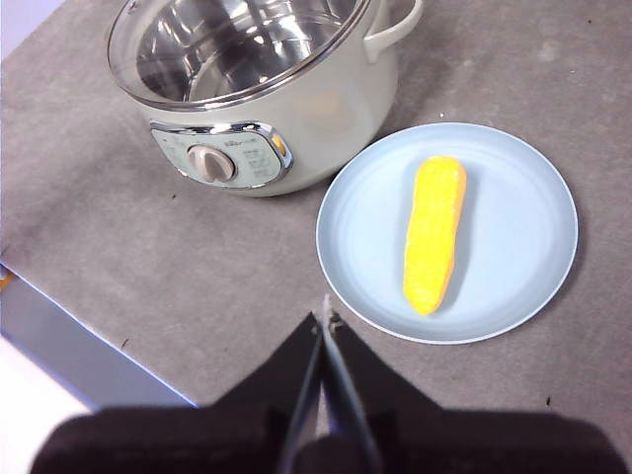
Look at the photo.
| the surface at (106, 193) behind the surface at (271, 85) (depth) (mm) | 184 |
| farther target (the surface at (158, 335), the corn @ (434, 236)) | surface at (158, 335) |
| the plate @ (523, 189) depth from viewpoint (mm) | 369 |
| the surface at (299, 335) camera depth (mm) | 111 |
